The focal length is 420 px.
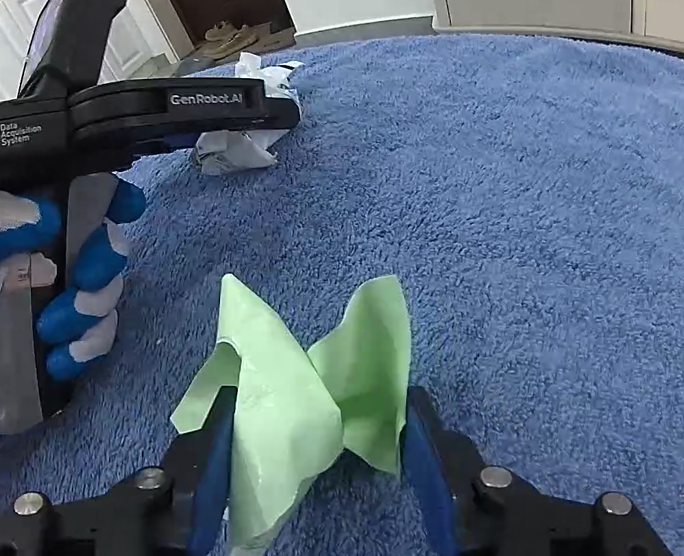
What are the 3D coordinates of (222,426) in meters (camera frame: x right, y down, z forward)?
(-0.029, 0.037, 0.096)

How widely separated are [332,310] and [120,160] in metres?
0.105

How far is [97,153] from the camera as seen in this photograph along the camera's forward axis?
0.134m

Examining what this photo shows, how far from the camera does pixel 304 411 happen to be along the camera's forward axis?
9.7 centimetres

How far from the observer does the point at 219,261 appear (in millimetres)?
193

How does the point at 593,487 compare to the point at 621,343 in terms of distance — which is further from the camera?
the point at 621,343

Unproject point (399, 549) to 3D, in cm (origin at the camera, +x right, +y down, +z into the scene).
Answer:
(1.7, 7.7, 10.2)

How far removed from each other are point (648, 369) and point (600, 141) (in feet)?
0.400

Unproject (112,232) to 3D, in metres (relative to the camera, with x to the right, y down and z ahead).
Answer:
(-0.097, -0.020, 0.160)

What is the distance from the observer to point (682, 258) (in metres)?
0.127

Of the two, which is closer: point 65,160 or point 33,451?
point 65,160

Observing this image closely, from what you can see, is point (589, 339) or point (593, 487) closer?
point (593, 487)

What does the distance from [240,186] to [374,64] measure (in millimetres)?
140

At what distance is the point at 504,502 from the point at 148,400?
0.142 m

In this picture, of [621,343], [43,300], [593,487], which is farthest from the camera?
[43,300]

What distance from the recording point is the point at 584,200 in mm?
157

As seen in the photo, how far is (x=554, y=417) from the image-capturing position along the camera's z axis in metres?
0.112

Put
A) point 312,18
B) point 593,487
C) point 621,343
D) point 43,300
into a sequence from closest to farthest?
1. point 593,487
2. point 621,343
3. point 43,300
4. point 312,18

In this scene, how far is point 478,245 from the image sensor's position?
15.9cm

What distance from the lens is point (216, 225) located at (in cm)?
21.1

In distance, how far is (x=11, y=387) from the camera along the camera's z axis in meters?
0.127

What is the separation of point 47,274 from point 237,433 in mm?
106

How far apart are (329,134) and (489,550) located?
21.9 cm
